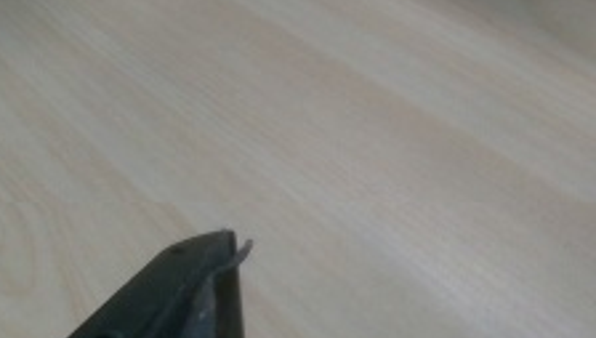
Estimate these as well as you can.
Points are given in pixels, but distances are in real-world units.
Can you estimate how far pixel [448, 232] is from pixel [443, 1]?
0.101 metres.
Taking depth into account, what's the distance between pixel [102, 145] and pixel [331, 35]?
0.093 metres.
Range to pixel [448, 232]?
0.161 metres.
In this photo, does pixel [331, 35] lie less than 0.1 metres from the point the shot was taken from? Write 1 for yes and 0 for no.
0
